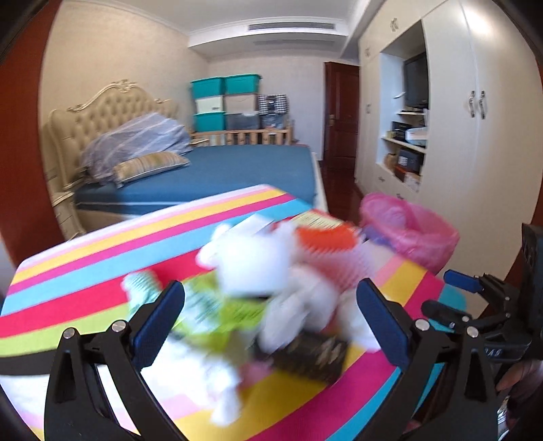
(1) Find the distance between pixel x=391, y=356 and the camera.
Solution: Looks like 6.1 centimeters.
(2) What's the straight distance from pixel x=391, y=356 over to pixel x=263, y=58?
Solution: Best guess: 452.4 centimeters.
(3) Between pixel x=255, y=176 and pixel x=263, y=58, which is at greater depth?
Solution: It's pixel x=263, y=58.
(4) Which object lies further away from the lens, pixel x=288, y=205 or pixel x=343, y=86?
Solution: That's pixel x=343, y=86.
(5) For this image, determine the depth of pixel x=325, y=355.
Solution: 14.7 centimeters.
(6) I'd like the distance from the camera to pixel x=314, y=75.
Solution: It's roughly 322.1 centimeters from the lens.
